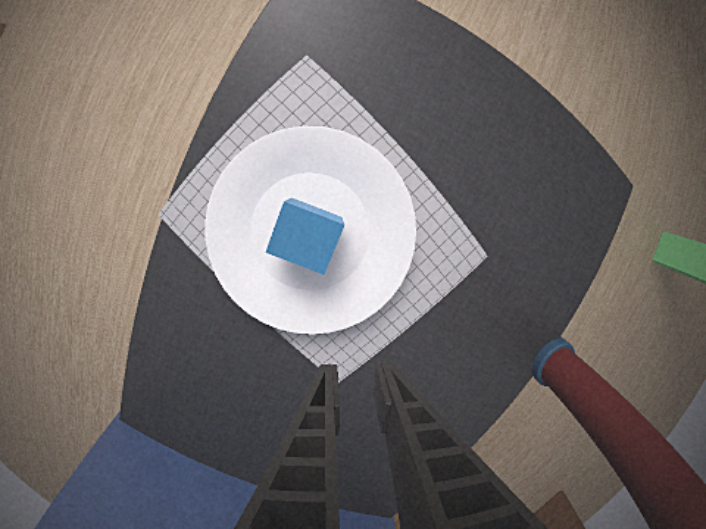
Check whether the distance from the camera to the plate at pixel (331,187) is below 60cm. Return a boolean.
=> true
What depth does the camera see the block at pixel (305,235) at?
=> About 31.6cm from the camera.
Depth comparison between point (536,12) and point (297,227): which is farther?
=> I'd go with point (536,12).
